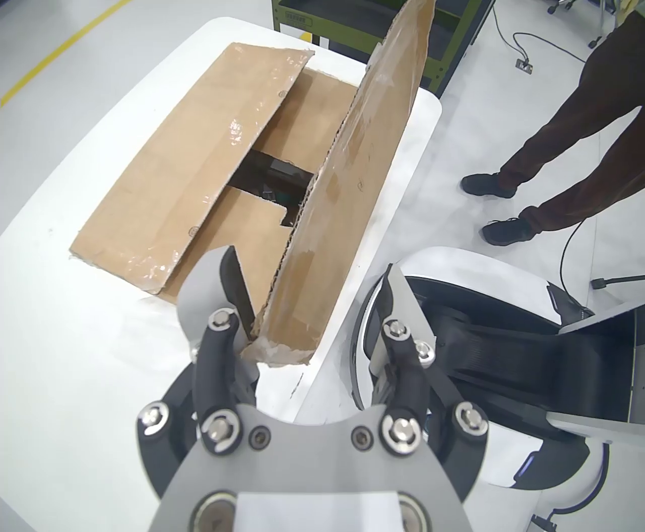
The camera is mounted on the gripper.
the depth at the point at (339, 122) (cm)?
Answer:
28.1 cm
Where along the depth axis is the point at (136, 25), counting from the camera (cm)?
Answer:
145.3 cm
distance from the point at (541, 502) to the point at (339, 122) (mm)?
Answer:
1511 mm
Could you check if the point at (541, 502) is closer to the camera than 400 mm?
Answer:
nope
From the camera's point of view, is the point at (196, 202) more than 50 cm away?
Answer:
nope
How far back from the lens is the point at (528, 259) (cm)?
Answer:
111.5 cm
